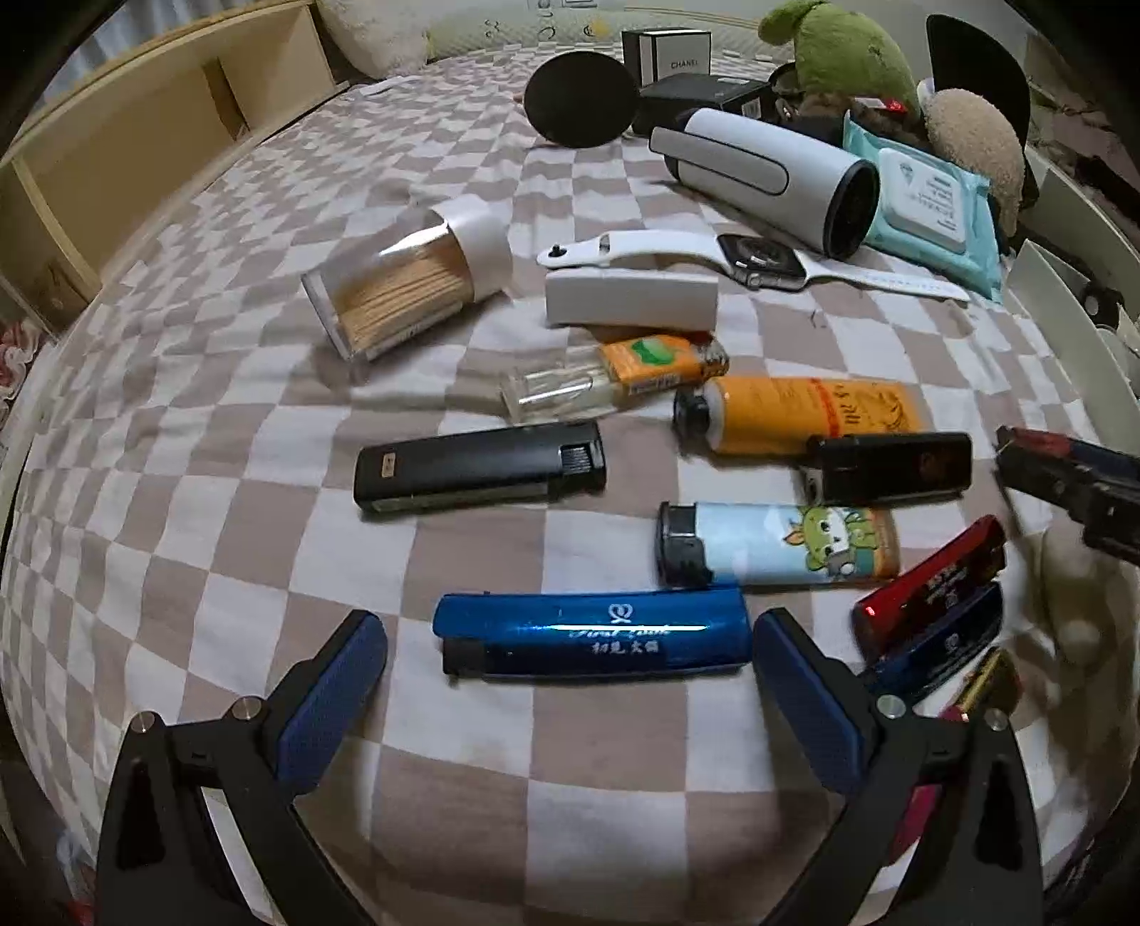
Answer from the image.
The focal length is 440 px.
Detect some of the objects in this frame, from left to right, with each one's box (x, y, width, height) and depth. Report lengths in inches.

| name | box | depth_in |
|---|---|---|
| toothpick container | [302, 194, 210, 168] | 6.3 |
| black lighter | [353, 421, 253, 93] | 5.0 |
| blue lighter | [432, 586, 319, 92] | 3.9 |
| white smartwatch | [537, 229, 433, 73] | 6.9 |
| white rectangular box | [545, 267, 173, 65] | 5.7 |
| white cylindrical device | [650, 108, 229, 151] | 5.9 |
| orange tube | [674, 375, 248, 81] | 4.9 |
| black lighter | [802, 432, 170, 74] | 4.6 |

